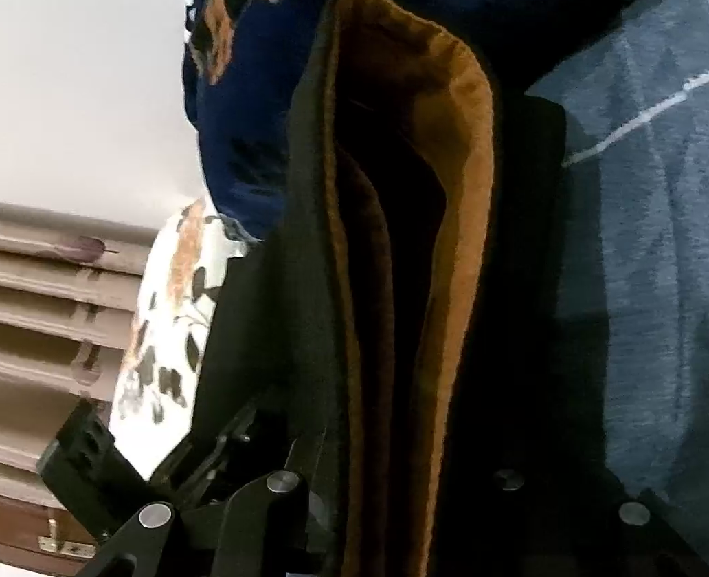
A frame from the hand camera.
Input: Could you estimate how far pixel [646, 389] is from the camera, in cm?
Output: 8.0 cm
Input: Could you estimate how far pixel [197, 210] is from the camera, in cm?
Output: 65.6 cm
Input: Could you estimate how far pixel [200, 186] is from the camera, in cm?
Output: 73.9 cm
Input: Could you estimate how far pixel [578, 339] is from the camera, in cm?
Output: 10.1 cm
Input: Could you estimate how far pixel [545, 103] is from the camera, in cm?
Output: 10.9 cm
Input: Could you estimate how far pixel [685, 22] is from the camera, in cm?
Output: 6.8 cm
